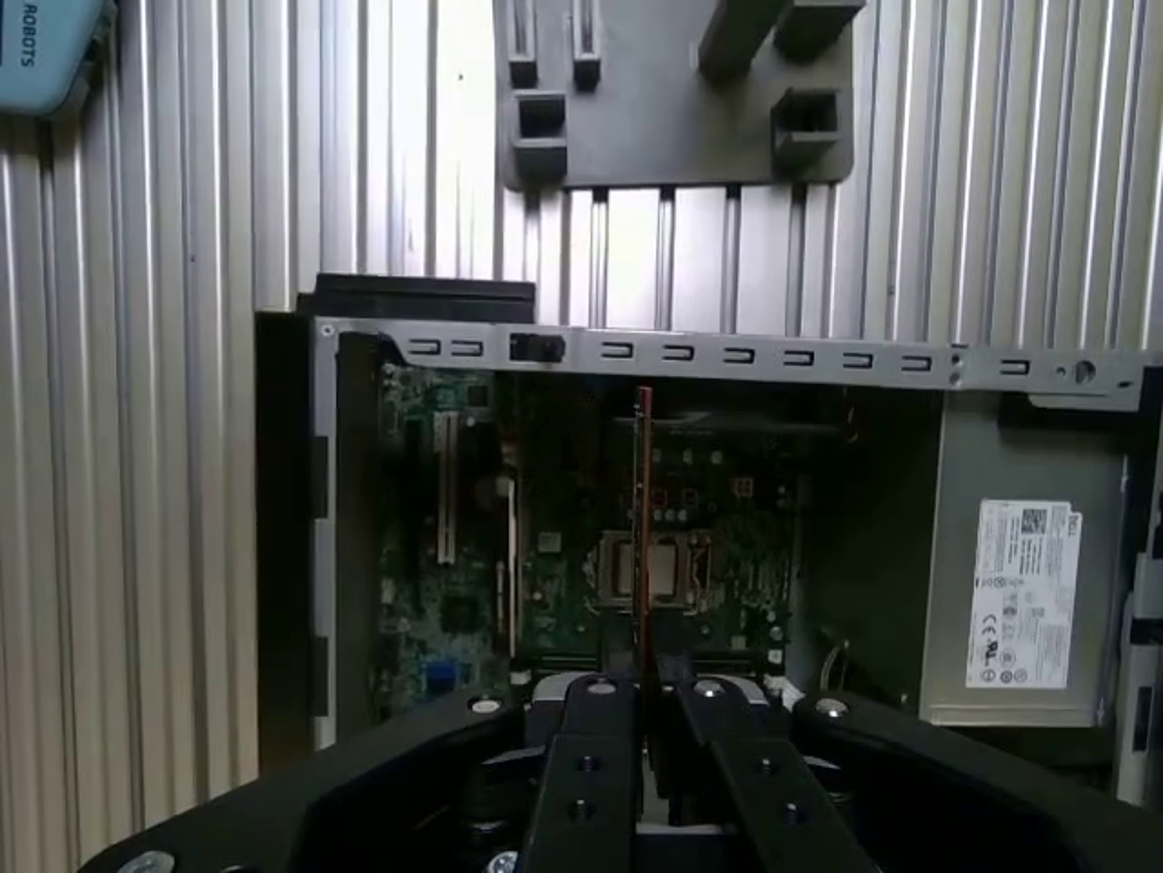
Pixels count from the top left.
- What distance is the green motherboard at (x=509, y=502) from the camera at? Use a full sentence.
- The green motherboard at (x=509, y=502) appears at a camera distance of 0.352 metres.
